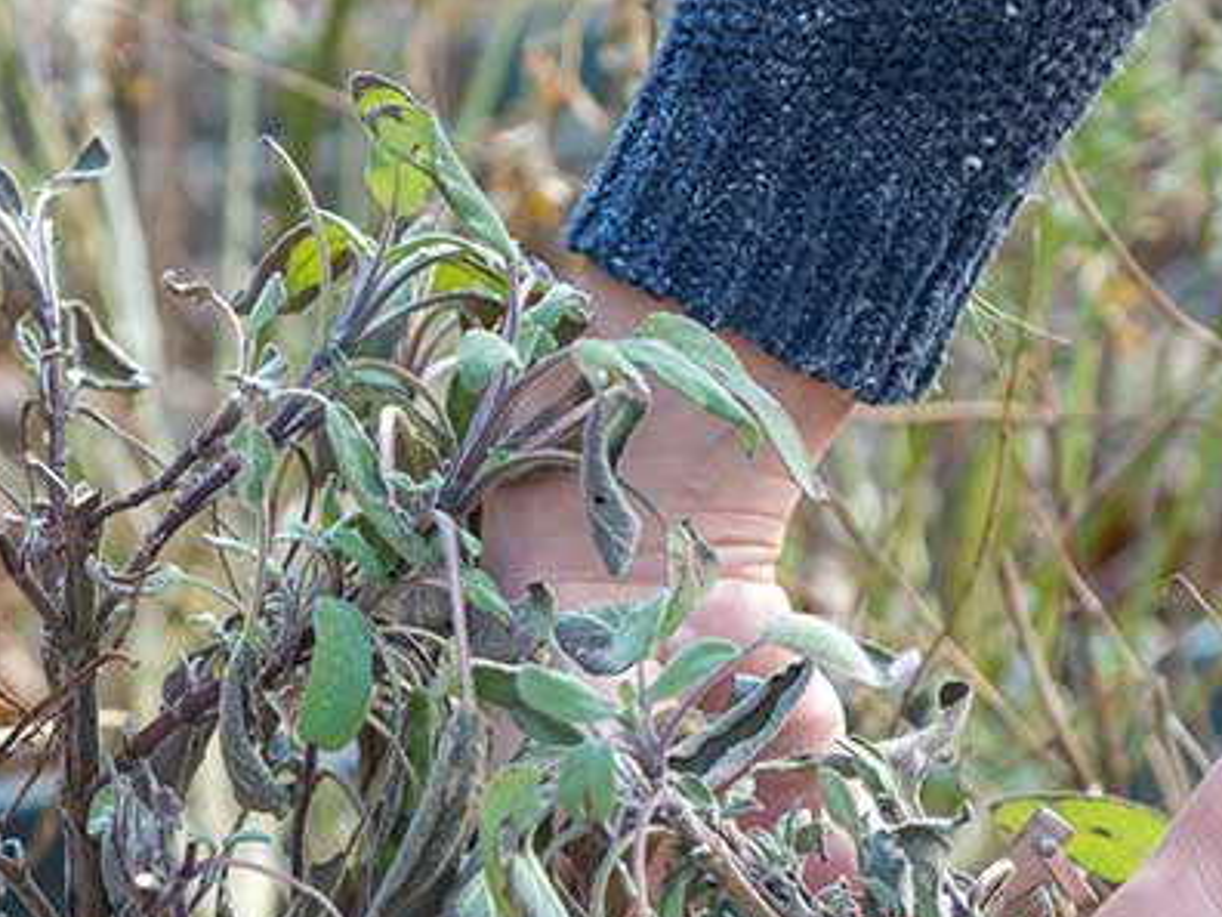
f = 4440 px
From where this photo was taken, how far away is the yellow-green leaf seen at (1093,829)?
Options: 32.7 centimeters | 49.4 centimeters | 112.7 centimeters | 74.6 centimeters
74.6 centimeters
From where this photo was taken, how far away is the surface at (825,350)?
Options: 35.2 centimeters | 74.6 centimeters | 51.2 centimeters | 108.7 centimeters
74.6 centimeters
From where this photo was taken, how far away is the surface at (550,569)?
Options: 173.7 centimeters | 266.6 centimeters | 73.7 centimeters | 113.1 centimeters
73.7 centimeters
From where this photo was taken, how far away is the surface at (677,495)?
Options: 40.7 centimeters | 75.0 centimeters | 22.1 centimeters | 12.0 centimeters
75.0 centimeters
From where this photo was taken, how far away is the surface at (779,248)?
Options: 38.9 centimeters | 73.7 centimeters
73.7 centimeters
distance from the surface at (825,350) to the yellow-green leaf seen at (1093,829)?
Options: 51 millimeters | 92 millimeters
92 millimeters
